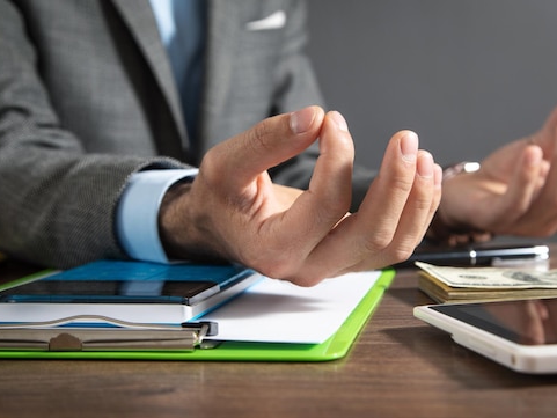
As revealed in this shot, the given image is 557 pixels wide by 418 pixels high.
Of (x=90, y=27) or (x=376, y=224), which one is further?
(x=90, y=27)

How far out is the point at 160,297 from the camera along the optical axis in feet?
1.55

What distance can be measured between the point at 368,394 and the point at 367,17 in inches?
59.7

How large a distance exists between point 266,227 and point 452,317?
15cm

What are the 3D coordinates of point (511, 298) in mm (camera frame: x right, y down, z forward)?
(170, 65, 538)

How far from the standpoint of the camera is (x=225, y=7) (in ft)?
4.21

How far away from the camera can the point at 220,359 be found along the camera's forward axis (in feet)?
1.40

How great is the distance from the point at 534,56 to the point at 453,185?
876 millimetres

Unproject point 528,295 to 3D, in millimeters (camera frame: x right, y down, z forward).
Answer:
(185, 64, 544)

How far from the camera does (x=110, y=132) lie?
1.20m

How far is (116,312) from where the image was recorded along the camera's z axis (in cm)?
48

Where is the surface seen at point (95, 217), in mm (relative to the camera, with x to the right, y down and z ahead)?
(-186, 8, 766)

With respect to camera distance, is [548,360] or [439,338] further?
[439,338]

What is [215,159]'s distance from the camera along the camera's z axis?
20.8 inches

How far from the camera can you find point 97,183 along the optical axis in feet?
2.54

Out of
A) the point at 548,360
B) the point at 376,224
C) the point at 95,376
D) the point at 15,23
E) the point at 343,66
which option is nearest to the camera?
the point at 548,360

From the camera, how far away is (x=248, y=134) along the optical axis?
1.60 ft

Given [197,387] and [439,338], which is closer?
[197,387]

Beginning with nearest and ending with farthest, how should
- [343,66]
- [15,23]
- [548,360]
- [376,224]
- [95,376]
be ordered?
1. [548,360]
2. [95,376]
3. [376,224]
4. [15,23]
5. [343,66]

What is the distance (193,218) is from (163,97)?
22.9 inches

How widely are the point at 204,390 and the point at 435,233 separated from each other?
68 centimetres

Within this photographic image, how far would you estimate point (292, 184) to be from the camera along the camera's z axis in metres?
1.24

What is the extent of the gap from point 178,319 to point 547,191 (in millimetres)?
597
